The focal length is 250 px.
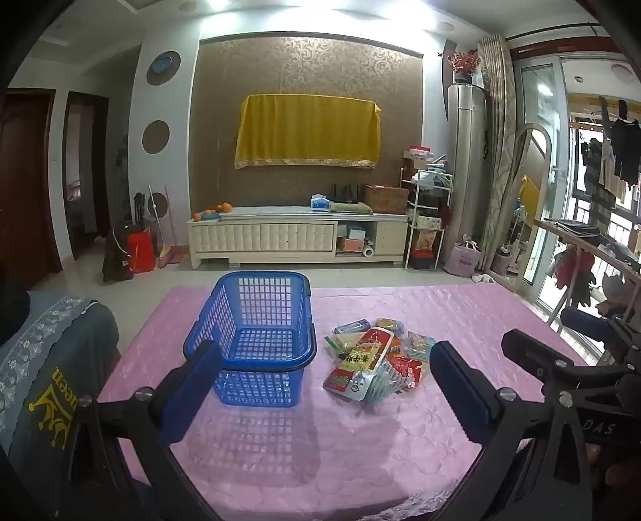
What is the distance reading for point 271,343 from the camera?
1.588ft

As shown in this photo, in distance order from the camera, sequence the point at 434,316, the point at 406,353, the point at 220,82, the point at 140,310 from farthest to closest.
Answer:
the point at 220,82 → the point at 140,310 → the point at 434,316 → the point at 406,353

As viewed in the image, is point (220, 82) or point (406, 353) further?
point (220, 82)

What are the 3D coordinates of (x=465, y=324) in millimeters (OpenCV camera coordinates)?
(374, 147, 563)

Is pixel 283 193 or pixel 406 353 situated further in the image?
pixel 283 193

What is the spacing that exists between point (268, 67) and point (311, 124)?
68.8 cm

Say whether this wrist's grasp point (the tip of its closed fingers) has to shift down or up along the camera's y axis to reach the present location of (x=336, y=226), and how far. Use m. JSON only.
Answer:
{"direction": "up", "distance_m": 0.346}

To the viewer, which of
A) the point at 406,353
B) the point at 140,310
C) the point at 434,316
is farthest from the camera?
the point at 140,310

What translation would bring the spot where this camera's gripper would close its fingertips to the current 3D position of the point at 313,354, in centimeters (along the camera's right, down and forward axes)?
(-1.3, 7.2, 16.5)

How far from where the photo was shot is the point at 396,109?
1778 mm

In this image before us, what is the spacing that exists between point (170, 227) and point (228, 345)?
1.948 m

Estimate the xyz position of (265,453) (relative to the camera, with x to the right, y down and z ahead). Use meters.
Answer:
(-0.082, 0.253, 0.259)

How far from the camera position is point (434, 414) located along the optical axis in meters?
0.327

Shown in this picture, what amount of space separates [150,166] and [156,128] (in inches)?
14.02

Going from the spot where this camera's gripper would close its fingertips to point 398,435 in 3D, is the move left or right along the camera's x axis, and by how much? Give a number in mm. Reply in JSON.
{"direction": "right", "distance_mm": 112}

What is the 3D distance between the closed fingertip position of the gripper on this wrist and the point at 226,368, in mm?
191

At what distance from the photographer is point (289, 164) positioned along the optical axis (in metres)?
1.822

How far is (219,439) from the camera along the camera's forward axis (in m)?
0.268

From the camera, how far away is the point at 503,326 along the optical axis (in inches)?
21.52

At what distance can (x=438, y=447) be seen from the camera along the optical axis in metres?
0.266

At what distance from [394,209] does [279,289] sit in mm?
1595

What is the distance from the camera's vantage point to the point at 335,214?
175.7 cm

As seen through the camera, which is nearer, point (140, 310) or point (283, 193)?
point (140, 310)

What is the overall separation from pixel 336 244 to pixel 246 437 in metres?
1.709

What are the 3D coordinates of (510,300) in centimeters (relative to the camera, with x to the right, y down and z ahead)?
(64.6, 11.2, 67.1)

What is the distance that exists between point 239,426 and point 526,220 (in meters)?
3.268

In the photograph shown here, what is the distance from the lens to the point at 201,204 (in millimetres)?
1924
